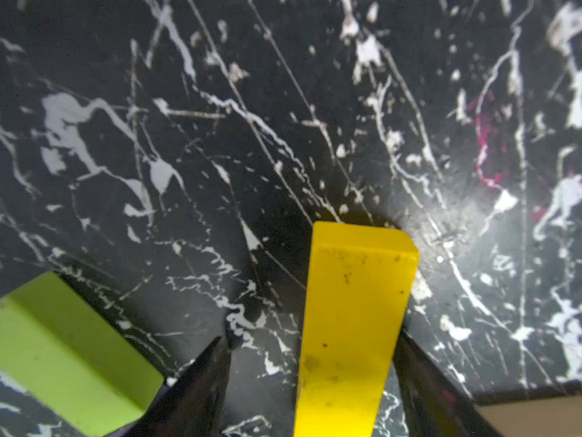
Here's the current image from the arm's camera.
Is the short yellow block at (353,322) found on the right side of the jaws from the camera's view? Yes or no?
yes

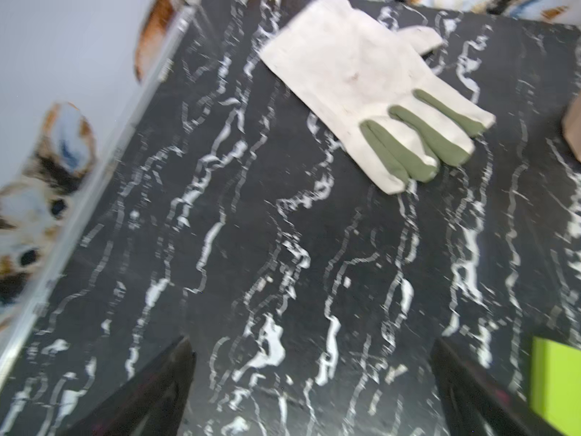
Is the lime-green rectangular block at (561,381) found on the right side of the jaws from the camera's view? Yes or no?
yes

